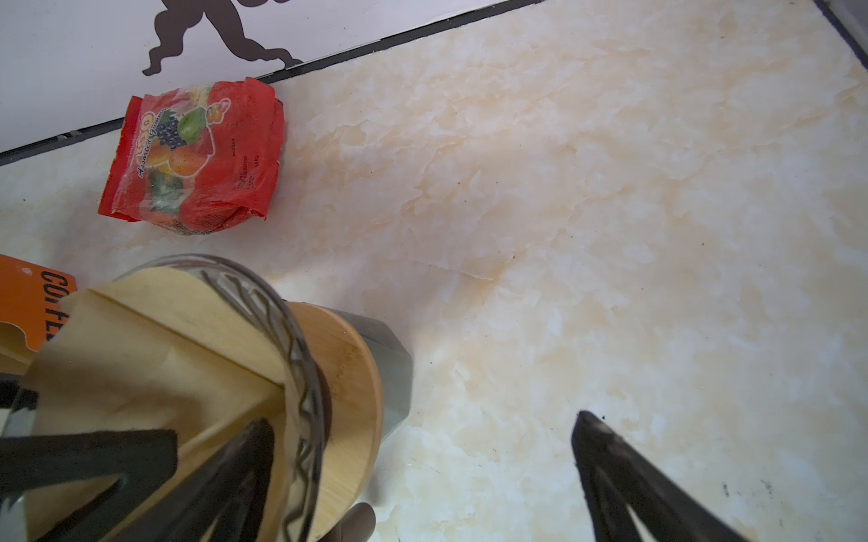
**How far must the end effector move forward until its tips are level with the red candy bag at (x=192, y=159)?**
242 mm

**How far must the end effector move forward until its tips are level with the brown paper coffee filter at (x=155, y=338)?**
25 mm

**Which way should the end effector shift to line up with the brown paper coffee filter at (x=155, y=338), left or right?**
left

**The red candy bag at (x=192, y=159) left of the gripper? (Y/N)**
Y

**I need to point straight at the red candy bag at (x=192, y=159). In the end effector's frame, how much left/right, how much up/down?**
left by 216 mm and up by 34 mm

